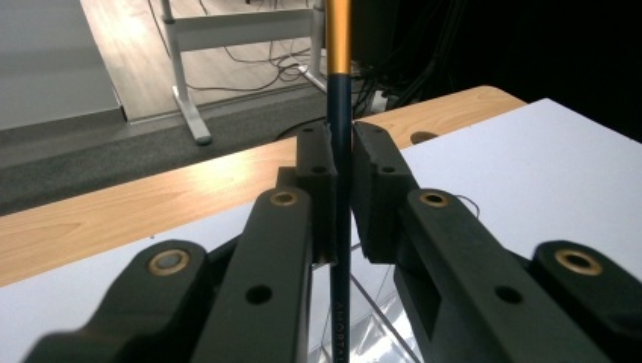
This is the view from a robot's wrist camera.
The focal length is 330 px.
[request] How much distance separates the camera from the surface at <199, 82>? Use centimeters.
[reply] 176.5 cm
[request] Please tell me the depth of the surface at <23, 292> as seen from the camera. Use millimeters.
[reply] 221 mm
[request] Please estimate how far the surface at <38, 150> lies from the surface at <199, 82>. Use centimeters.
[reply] 79.2 cm
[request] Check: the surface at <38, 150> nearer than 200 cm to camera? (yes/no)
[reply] Yes
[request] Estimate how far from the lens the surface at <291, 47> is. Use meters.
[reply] 2.250 m
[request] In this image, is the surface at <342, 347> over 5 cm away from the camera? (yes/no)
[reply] Yes
